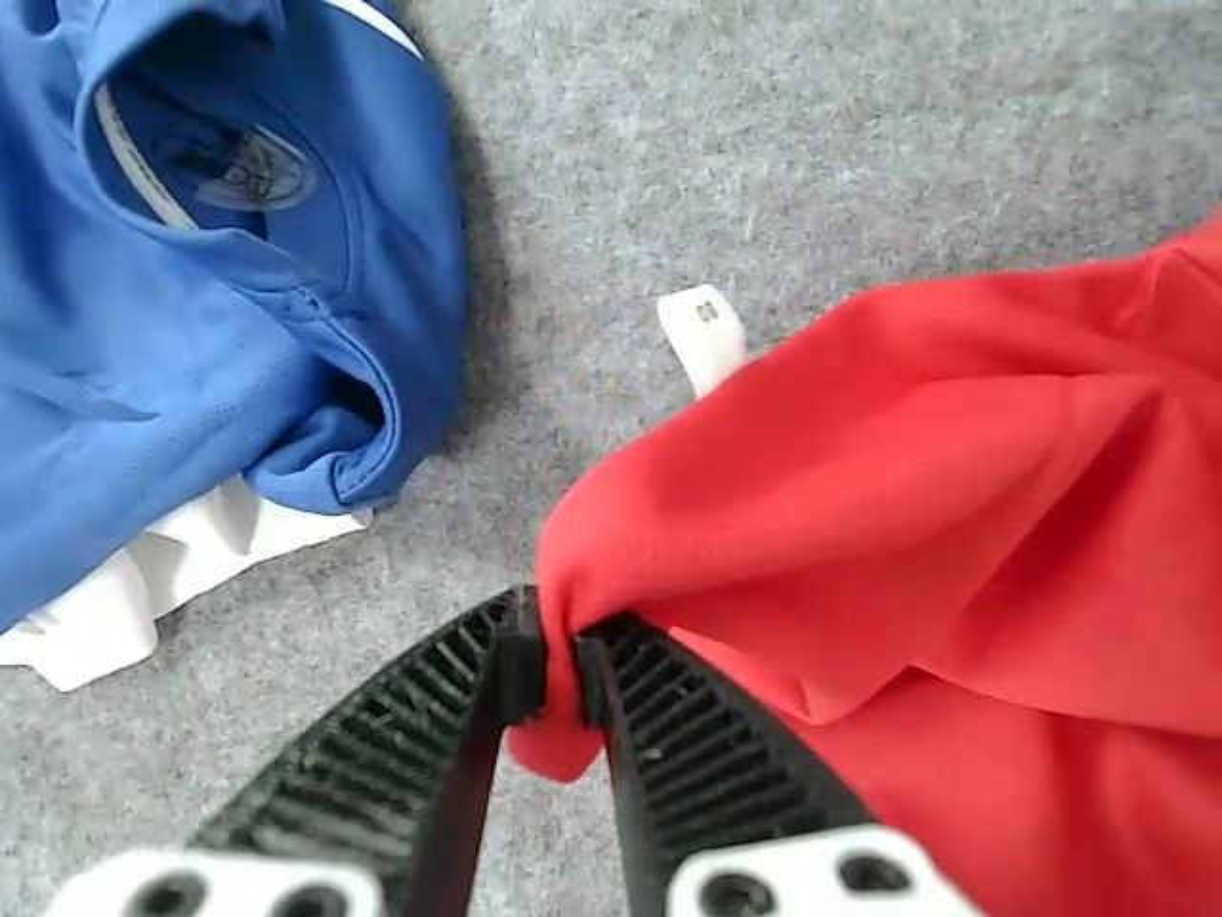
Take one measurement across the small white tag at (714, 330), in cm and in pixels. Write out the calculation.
Actual size ~ 1.7 cm
Endpoints: (675, 350), (740, 318)
Size in the image = sqrt((740 - 675)**2 + (350 - 318)**2) = 72 px
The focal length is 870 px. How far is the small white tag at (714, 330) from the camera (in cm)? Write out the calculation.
Depth = focal length * actual size / size in the image = 870 * 1.7 / 72 = 20.5 cm
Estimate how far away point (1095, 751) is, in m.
0.170
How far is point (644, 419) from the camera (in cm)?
21.4
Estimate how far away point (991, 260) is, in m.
0.198
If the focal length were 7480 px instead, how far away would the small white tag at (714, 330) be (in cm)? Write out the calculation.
Depth = focal length * actual size / size in the image = 7480 * 1.7 / 72 = 176.6 cm
